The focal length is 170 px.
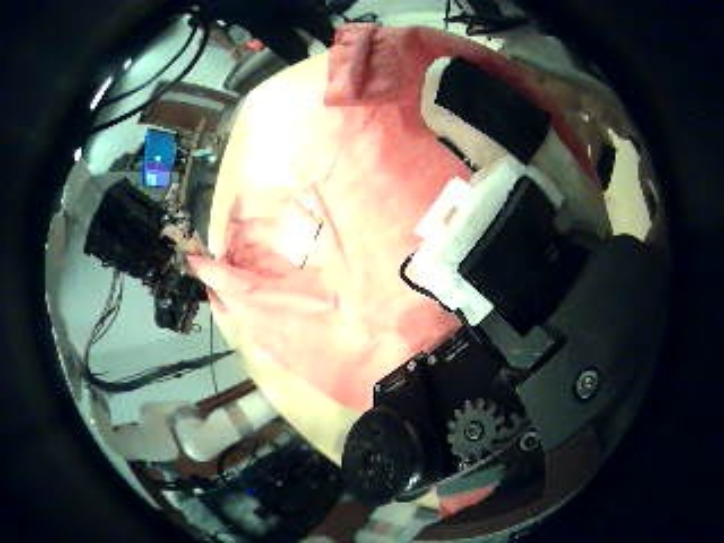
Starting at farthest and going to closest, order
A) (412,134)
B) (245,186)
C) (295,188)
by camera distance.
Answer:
(245,186)
(295,188)
(412,134)

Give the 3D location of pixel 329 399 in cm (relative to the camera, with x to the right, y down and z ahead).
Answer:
(-4.0, 19.7, 21.2)

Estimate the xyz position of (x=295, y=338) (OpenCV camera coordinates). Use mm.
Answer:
(-90, 105, 234)

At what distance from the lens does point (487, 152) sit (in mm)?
96

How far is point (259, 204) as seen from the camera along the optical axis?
0.837 ft

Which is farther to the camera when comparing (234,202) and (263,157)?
(234,202)

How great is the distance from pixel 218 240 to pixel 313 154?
0.387 m

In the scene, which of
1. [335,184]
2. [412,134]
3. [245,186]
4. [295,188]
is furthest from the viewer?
[245,186]

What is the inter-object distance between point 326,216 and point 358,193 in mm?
44

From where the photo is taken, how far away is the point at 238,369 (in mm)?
1359

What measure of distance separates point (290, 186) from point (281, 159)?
0.059 m

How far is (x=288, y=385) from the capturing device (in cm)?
26.5

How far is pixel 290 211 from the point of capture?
0.696 ft

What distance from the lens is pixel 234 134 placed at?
0.344 metres

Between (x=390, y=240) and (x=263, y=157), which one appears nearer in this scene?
(x=390, y=240)

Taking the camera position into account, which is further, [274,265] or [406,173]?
[274,265]

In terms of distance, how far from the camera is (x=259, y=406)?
0.323m

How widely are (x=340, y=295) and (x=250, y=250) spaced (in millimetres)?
207

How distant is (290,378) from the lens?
0.842 feet

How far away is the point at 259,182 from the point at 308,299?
226 mm

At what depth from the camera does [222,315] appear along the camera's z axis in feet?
1.382

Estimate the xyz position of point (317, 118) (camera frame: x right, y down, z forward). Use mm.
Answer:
(-51, -199, 179)

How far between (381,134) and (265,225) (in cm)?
20.6
